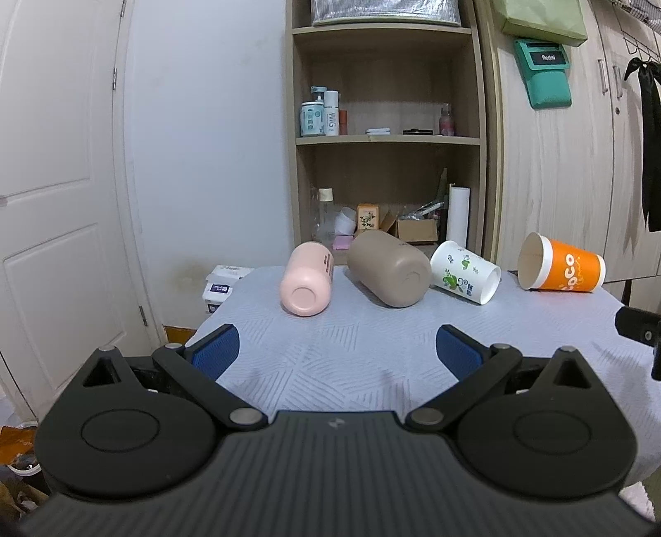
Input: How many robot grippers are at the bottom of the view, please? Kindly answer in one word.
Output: One
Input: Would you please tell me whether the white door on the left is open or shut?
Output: The white door on the left appears to be shut.
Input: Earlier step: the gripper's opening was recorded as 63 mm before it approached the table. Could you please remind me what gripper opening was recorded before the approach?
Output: The recorded gripper opening was 63 mm.
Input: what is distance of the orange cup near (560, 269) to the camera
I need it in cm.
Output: 34.2 cm
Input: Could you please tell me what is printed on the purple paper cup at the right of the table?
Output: It's orange, with white lettering.
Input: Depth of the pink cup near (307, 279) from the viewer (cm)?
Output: 33.7 cm
